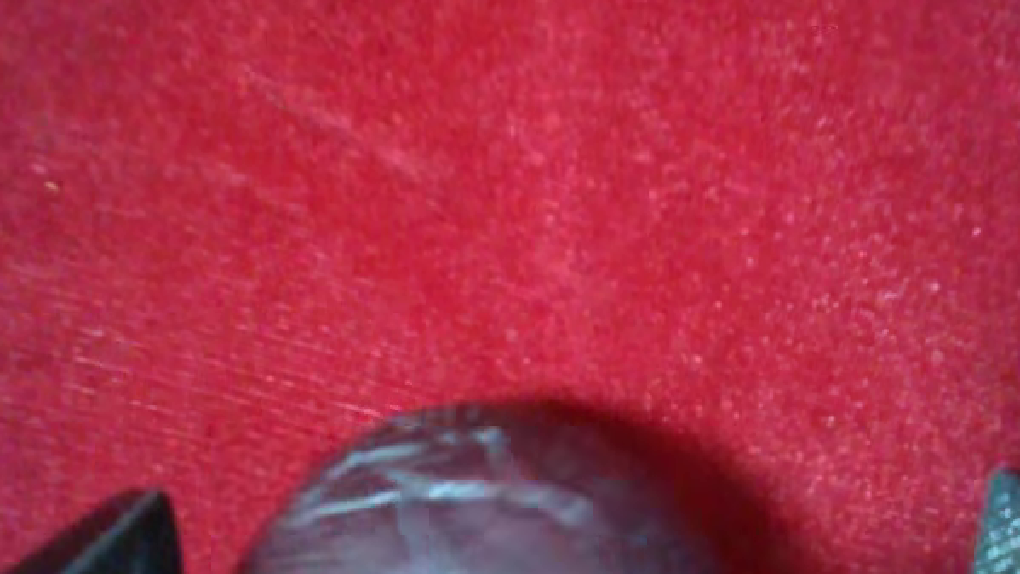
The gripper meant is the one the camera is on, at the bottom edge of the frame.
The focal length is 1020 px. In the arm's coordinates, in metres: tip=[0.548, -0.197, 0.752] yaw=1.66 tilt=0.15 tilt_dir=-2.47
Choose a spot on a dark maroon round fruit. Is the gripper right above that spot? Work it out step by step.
Dark maroon round fruit: at (482, 552)
Where the gripper would land: (574, 558)
Error right in the picture ~ -0.008 m
Error up in the picture ~ 0.008 m
Picture right, in the arm's axes = (cos(yaw), sin(yaw)) = (cos(1.66), sin(1.66)) = (-0.089, 0.996)
Picture up, in the arm's axes = (-sin(yaw), cos(yaw)) = (-0.996, -0.089)
Move = error right * picture right + error up * picture up = -0.008 * (-0.089, 0.996) + 0.008 * (-0.996, -0.089) = (-0.007, -0.009) m
Target = tip + move = (0.548, -0.197) + (-0.007, -0.009) = (0.541, -0.206) m
Length of the move = sqrt((-0.007)**2 + (-0.009)**2) = 0.011 m
Lined up (within 0.02 m)? 0.011 < 0.02, so yes
